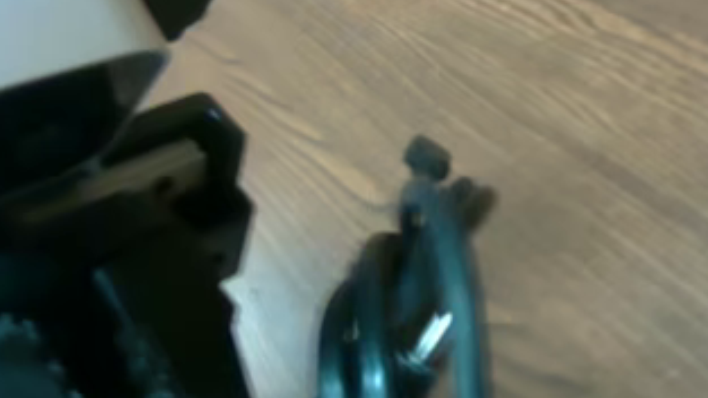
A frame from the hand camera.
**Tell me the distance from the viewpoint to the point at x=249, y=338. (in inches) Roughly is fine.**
The depth is 19in.

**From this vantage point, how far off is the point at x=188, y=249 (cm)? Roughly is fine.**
Looks like 13cm.

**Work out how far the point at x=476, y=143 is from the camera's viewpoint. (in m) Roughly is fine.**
Its depth is about 0.42m.

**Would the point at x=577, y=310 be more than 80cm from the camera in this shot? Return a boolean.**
False

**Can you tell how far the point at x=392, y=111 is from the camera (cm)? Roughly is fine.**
Somewhere near 49cm.

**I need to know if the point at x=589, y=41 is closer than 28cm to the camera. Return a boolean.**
False

